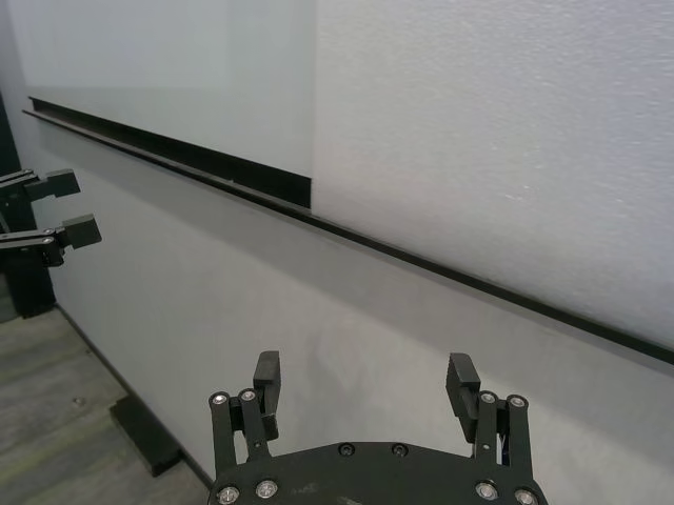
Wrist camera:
Q: How far does the point at <51, 478> lie from the point of view of this shot, in m? Roughly is fine.
A: 1.27 meters, roughly.
Q: Tell me the distance from the viewpoint to the point at <62, 325>. Report lengths in m. Roughly is fine.
A: Roughly 1.99 meters from the viewpoint.
Q: What's the depth of the point at <442, 65> in this frame, in m? Roughly is fine.
A: It's 0.38 meters away.
Q: In this image, is the point at <506, 275> over 0.8 meters away from the camera? True or false?
A: False.
Q: Which is closest to the camera between the point at <210, 245> and the point at <482, 149>?
A: The nearer one is the point at <482, 149>.
Q: How far away does the point at <586, 260> sit from the point where this was shot, in m? Roughly is fine.
A: The depth is 0.36 meters.
Q: Now find how far the point at <51, 478> is from the point at <586, 260>. Report lengths in m. Roughly is fine.
A: Looks like 1.59 meters.
